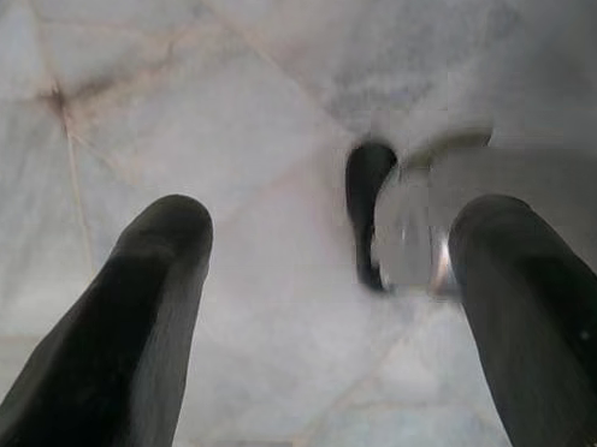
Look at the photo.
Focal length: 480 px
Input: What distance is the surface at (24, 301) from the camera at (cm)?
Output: Maybe 64.9 cm.
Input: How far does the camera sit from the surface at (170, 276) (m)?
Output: 0.072 m or so.
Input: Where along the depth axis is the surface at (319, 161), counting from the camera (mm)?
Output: Somewhere near 611 mm.
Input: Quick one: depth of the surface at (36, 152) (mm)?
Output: Somewhere near 621 mm.
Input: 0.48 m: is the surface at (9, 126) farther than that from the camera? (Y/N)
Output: Y
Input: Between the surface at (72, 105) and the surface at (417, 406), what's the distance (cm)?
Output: It comes to 59.6 cm.
